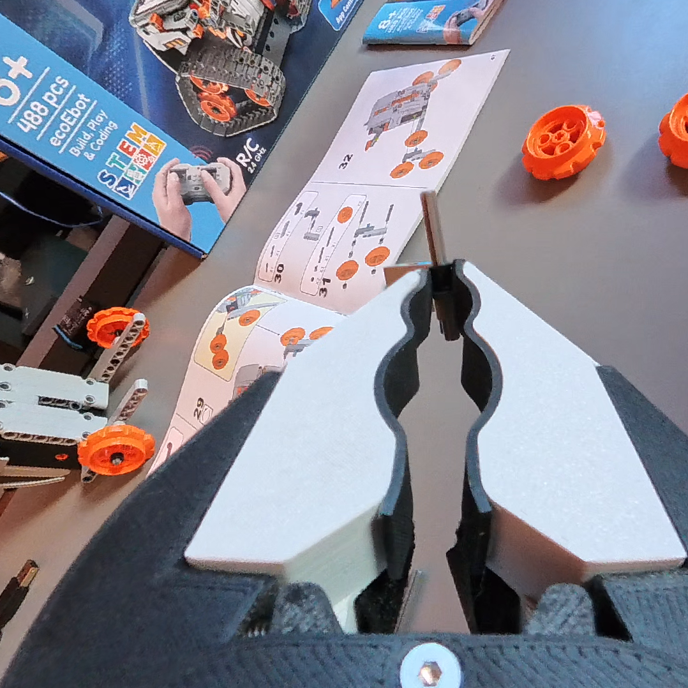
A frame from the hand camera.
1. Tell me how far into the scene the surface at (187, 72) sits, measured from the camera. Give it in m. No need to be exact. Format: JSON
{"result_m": 0.38}
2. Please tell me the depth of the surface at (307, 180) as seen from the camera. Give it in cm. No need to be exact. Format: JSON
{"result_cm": 38}
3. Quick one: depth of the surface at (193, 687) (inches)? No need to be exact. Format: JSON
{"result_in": 2}
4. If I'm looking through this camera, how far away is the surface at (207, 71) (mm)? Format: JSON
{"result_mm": 391}
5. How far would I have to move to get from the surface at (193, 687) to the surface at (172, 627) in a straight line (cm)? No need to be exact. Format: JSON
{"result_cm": 1}
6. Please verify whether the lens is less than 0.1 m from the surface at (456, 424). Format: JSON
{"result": false}
